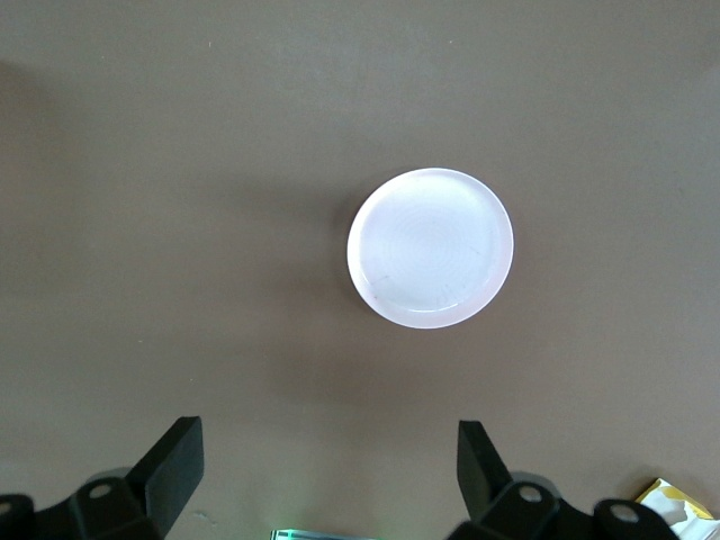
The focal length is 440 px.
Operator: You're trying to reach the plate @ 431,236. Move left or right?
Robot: right
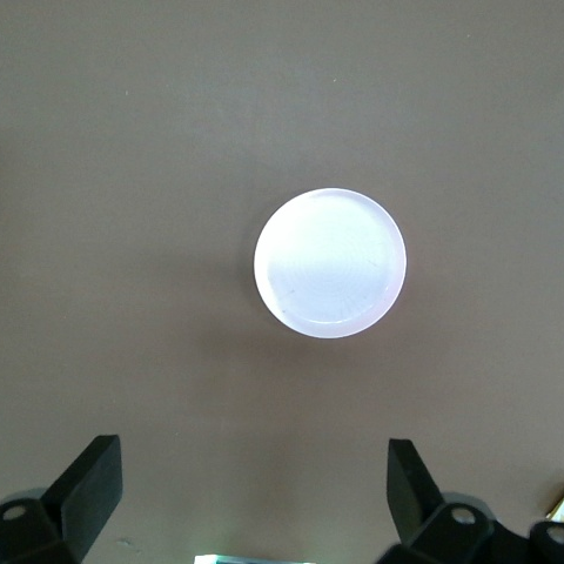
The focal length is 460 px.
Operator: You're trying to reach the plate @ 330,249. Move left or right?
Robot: right
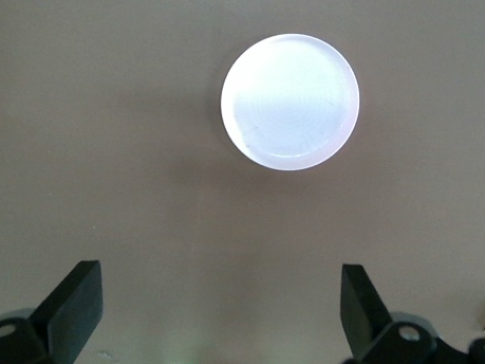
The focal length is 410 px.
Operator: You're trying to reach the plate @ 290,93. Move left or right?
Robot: right
